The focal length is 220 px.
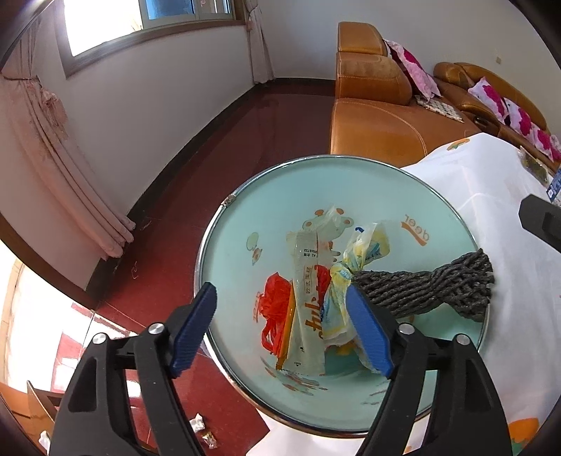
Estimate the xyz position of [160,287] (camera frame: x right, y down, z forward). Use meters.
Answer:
(-0.492, 0.230, 0.765)

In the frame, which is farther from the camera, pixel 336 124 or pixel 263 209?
pixel 336 124

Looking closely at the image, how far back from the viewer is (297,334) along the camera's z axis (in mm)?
189

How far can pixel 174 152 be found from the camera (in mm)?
1150

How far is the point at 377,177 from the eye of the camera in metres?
0.19

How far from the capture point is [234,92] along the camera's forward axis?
1.64 metres

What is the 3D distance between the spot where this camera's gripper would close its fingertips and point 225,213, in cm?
7.0

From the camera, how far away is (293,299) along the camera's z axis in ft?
0.67

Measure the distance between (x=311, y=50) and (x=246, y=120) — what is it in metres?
1.17

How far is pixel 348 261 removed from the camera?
186mm

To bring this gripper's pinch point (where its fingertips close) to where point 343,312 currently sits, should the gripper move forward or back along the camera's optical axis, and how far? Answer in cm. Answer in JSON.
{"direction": "forward", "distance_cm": 4.7}

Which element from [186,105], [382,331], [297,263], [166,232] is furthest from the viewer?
[186,105]

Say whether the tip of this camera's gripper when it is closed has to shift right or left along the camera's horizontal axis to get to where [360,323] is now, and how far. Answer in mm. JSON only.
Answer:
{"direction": "right", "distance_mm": 38}

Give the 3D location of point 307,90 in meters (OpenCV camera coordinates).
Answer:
(0.298, -1.591, 2.075)

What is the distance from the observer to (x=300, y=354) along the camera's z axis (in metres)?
0.18

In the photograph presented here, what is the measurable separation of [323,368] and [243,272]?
0.12m

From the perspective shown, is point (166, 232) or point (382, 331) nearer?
point (382, 331)

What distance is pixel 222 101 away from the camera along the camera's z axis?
1.50 m

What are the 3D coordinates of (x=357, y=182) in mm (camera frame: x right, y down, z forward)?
(77, -49, 207)

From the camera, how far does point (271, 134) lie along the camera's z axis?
1.47 metres

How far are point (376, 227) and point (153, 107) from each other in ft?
4.01

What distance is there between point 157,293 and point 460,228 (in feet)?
3.05

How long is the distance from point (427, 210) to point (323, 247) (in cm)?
11.2

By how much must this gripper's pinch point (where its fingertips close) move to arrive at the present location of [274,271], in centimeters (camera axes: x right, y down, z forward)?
(-0.8, 1.5, 13.0)

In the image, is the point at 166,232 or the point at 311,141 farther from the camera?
the point at 311,141

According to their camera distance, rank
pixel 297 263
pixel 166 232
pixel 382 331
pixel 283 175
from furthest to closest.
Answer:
pixel 166 232 > pixel 297 263 > pixel 283 175 > pixel 382 331

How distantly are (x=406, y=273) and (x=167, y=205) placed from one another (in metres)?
1.17
